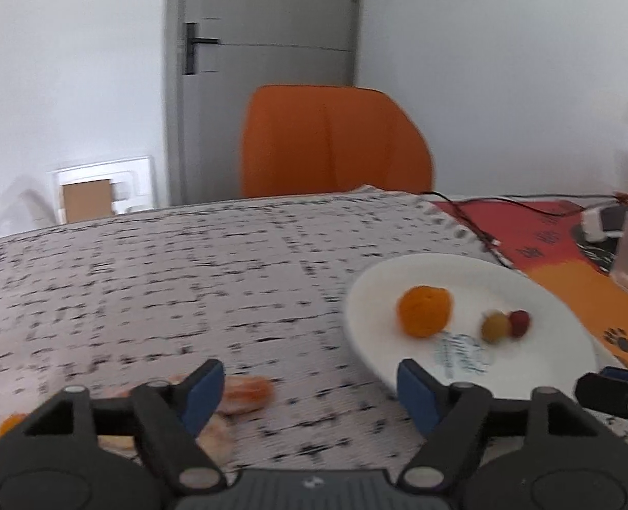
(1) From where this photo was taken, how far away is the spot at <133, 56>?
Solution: 131.0 centimetres
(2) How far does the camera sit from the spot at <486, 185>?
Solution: 106.5 centimetres
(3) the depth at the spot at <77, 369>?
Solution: 23.1 centimetres
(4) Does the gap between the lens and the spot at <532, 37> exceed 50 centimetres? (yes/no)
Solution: Yes
